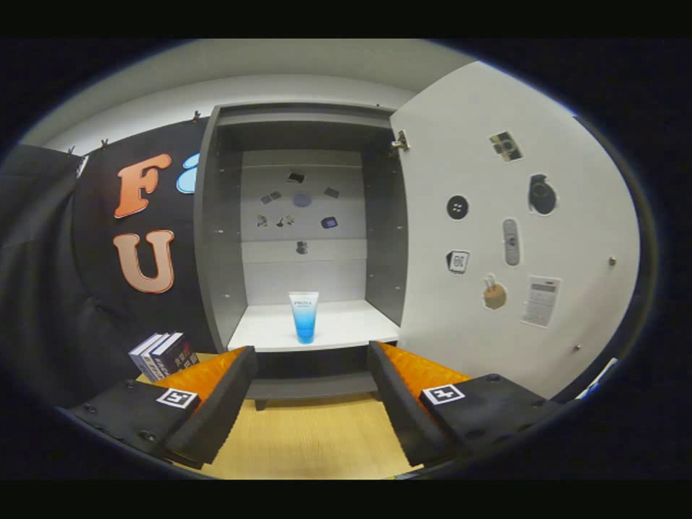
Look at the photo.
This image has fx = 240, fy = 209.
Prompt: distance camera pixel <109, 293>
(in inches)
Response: 25.1

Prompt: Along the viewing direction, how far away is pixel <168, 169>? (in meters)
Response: 0.702

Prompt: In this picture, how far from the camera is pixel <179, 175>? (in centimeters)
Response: 72.0

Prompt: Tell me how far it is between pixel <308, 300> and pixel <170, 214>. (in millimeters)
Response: 744

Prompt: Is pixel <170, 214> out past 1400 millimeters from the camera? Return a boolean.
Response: False

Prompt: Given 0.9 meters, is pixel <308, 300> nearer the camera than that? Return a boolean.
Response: True

